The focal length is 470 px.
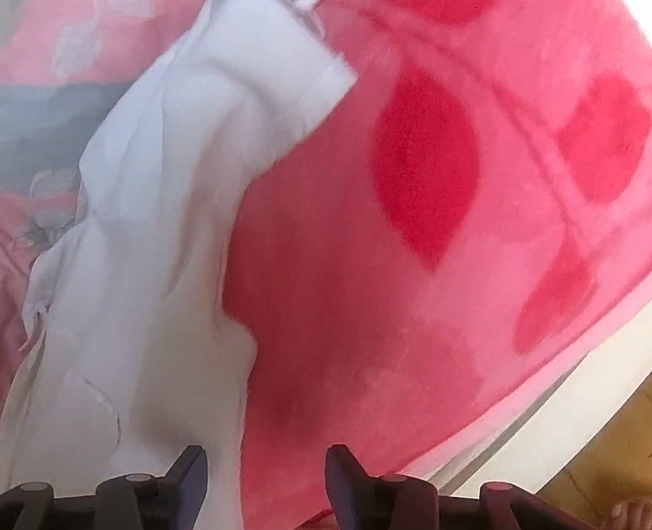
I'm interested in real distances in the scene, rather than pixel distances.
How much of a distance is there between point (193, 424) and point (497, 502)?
9.5 cm

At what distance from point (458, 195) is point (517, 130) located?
0.092 ft

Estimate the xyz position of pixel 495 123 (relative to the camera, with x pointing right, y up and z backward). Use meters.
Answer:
(0.051, 0.044, -0.135)

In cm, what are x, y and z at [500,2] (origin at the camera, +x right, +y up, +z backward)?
(5.6, 8.4, -12.9)

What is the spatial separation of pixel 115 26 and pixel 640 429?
2.359 feet

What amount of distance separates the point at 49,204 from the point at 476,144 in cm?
51.6

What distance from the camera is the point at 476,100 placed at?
135 mm

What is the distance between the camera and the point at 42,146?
44.3 cm

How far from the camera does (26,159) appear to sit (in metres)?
0.445

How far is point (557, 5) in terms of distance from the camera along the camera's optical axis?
0.396 feet

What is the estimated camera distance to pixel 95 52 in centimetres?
41.0

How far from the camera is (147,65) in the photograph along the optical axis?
45.2 cm

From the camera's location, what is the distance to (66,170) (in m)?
0.477

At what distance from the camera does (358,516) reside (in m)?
0.088

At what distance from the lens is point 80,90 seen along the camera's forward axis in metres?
0.424

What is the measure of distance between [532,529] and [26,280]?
0.634 meters

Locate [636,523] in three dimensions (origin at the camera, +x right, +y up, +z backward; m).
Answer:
(0.365, -0.267, -0.404)
